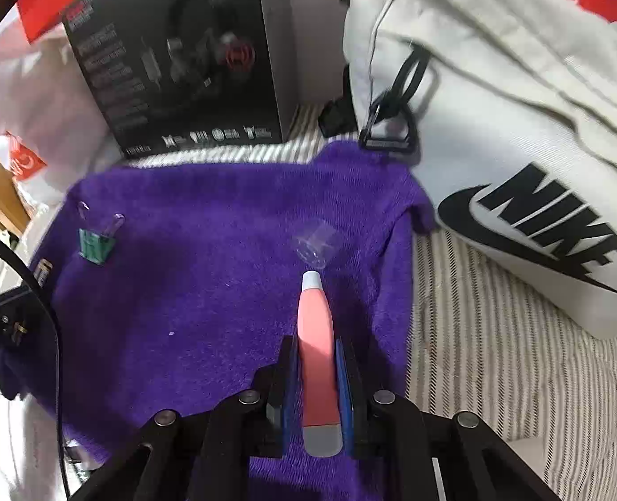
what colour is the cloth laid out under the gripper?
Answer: deep purple
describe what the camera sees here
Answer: A black gripper holds a slim pink and grey object over a purple cloth on striped fabric, with a black box, a green binder clip and a white Nike bag around it.
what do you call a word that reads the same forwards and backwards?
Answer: It's called a palindrome.
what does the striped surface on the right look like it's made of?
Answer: It looks like woven fabric, maybe a bedsheet or cover.
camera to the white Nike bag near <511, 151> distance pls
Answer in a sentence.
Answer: From the viewpoint of this photo, the white Nike bag near <511, 151> is 9.8cm away.
